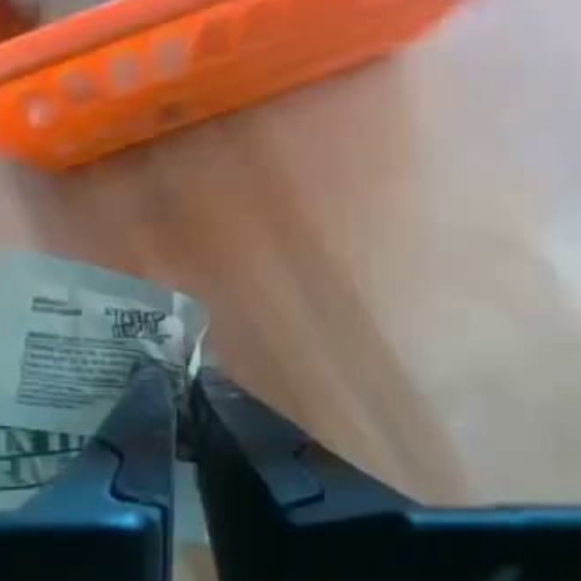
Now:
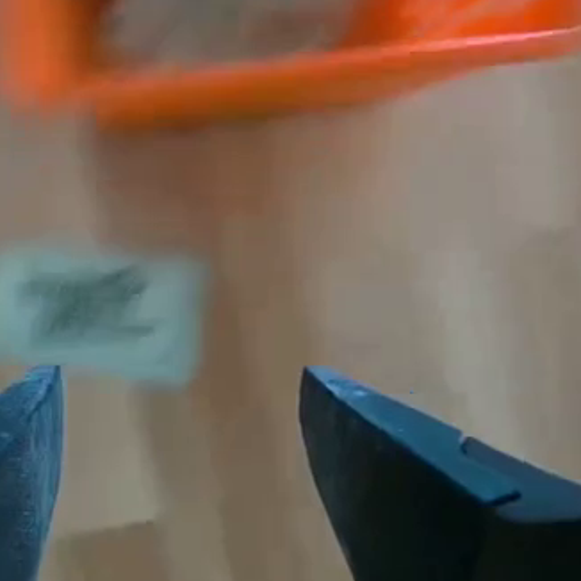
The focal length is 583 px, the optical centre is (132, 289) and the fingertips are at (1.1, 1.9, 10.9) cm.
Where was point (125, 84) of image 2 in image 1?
out of view
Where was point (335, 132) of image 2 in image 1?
[347, 104]
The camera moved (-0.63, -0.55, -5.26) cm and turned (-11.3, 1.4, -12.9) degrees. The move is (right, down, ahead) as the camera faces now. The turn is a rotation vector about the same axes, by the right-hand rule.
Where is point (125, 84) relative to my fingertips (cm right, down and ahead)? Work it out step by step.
Same point in image 1: out of view, so can't triangulate
Estimated depth ~ 11.1 cm
Right of the camera = (x - centre x) * depth / focal length = (125 - 132) * 11.1 / 583 = -0.1 cm
Down from the camera = (y - centre y) * depth / focal length = (84 - 289) * 11.1 / 583 = -3.9 cm
Offset = (right, down, depth) - fingertips = (-0.1, -3.9, 11.1) - (1.1, 1.9, 10.9) = (-1.2, -5.8, 0.2) cm
Between the fingers? no
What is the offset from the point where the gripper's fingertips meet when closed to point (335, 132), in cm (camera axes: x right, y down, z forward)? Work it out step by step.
Same point in image 1: (347, 104)
Lens distortion: small
With the camera's turn undone = (347, 104) rotated by (11.3, -1.4, 12.9) degrees = (399, 28)
Shift in y = 28 - 132 = -104 px
Pixels from centre = 28 - 289 = -261 px
Depth = (focal length * move down - pixels from centre * move ahead) / shift = (583 * (-0.55) - (-261) * (-5.26)) / (-104) = (-320.65 - 1372.86) / (-104) = -1693.51 / (-104) = 16.3 cm
Right of the camera = (x - centre x) * depth / focal length = (335 - 132) * 16.3 / 583 = 5.7 cm
Down from the camera = (y - centre y) * depth / focal length = (132 - 289) * 16.3 / 583 = -4.4 cm
Offset = (right, down, depth) - fingertips = (5.7, -4.4, 16.3) - (1.1, 1.9, 10.9) = (4.6, -6.3, 5.4) cm
Between the fingers? no
